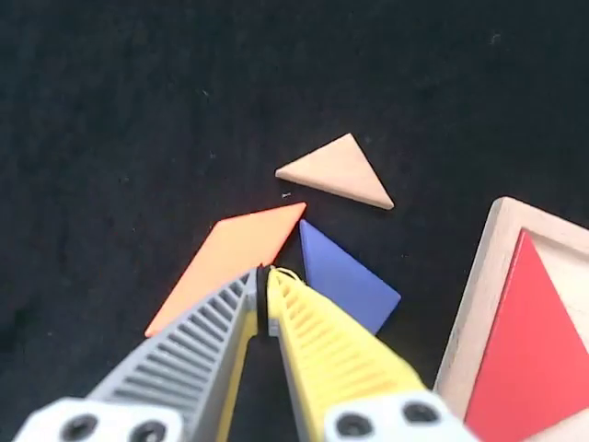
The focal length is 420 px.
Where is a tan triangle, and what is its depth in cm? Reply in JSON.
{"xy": [340, 174], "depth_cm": 16.5}
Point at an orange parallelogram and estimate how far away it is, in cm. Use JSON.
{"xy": [227, 263], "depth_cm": 15.2}
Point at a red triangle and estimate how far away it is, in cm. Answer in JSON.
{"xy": [529, 349], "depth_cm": 15.6}
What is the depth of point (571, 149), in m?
0.18
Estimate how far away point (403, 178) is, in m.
0.17
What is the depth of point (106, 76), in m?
0.17
